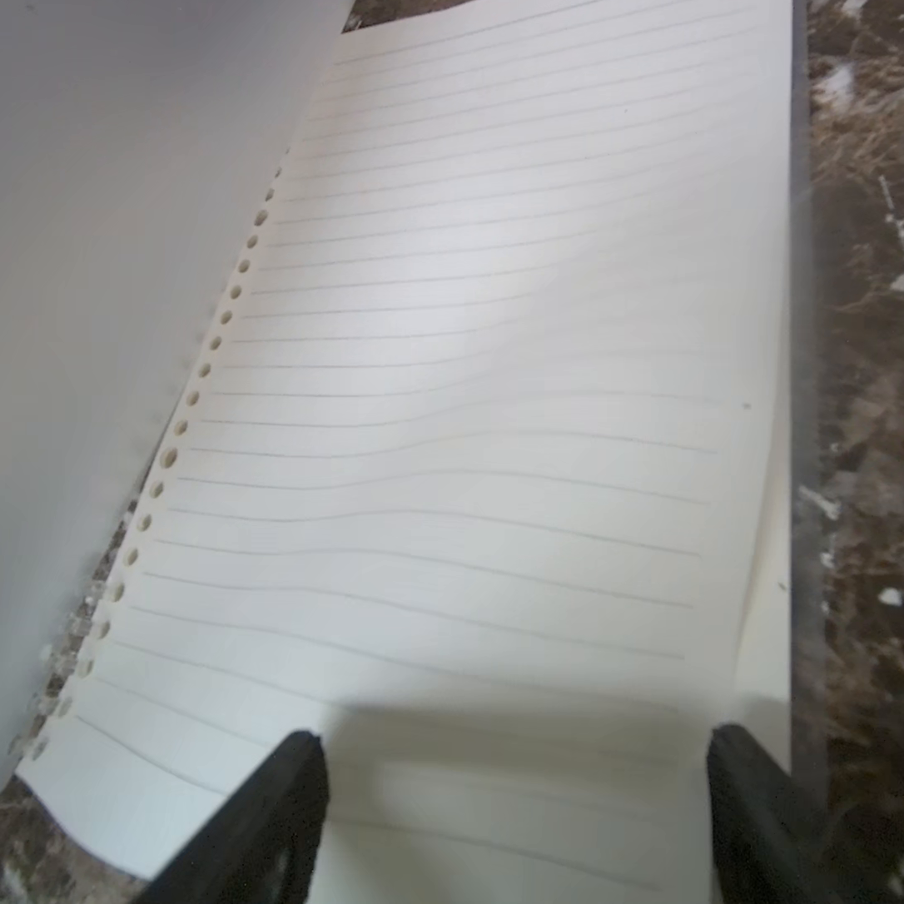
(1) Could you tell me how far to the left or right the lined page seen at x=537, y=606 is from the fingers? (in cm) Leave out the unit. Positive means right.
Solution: 0.4
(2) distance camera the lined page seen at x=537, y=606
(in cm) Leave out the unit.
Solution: 11.9
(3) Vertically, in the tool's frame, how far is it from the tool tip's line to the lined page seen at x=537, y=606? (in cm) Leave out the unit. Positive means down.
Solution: -0.5
